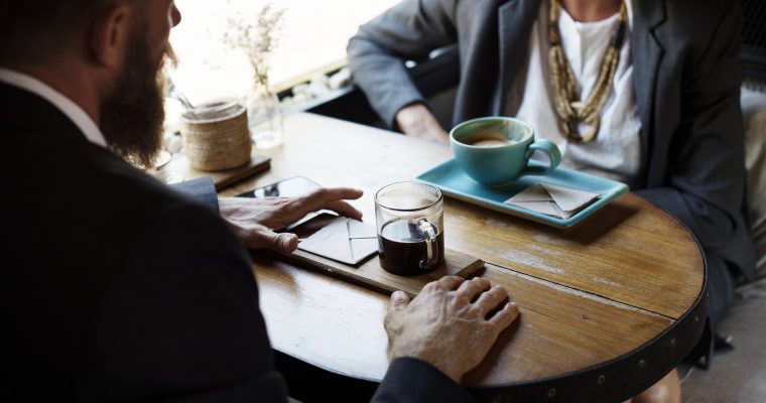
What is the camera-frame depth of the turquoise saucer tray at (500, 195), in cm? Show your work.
Opposite edges: (418, 176), (627, 191)
Actual span parallel to the image plane ≈ 38.0 cm
Span in the image = √((627 - 418)² + (191 - 176)²) = 210 px
Focal length ≈ 750 px
Depth = focal length · actual span / span in the image = 750 · 38.0 / 210 = 135.7 cm
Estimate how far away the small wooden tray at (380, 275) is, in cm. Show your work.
Opposite edges: (296, 263), (483, 261)
Actual span parallel to the image plane ≈ 27.8 cm
Span in the image = √((483 - 296)² + (263 - 261)²) = 187 px
Depth = focal length · actual span / span in the image = 750 · 27.8 / 187 = 111.5 cm
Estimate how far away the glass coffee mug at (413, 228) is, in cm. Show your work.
Opposite edges: (410, 180), (410, 276)
Actual span parallel to the image plane ≈ 14.2 cm
Span in the image = 276 - 180 = 96 px
Depth = focal length · actual span / span in the image = 750 · 14.2 / 96 = 110.9 cm
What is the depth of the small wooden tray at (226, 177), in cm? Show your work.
Opposite edges: (167, 171), (269, 169)
Actual span parallel to the image plane ≈ 20.9 cm
Span in the image = √((269 - 167)² + (171 - 169)²) = 102 px
Depth = focal length · actual span / span in the image = 750 · 20.9 / 102 = 153.7 cm
